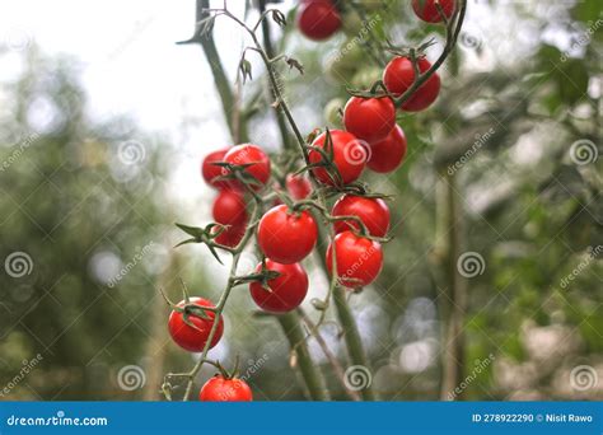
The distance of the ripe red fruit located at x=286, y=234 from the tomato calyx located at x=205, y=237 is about 3.8 cm.
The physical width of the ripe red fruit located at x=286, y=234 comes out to 2.7 cm.
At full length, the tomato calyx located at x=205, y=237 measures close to 2.6 cm.
